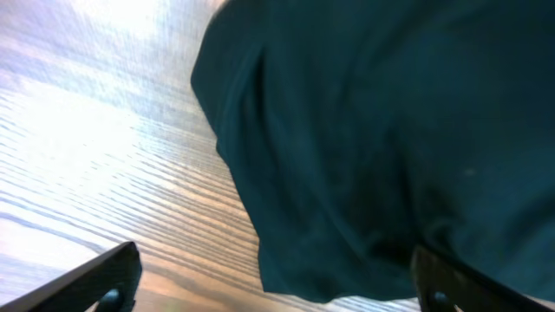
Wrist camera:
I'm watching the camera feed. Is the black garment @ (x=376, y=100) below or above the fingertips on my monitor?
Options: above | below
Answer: above
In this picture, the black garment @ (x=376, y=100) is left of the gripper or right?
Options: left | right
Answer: right
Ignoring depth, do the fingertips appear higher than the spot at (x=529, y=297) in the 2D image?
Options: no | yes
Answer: yes
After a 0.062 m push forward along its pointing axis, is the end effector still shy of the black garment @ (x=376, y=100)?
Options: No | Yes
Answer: Yes
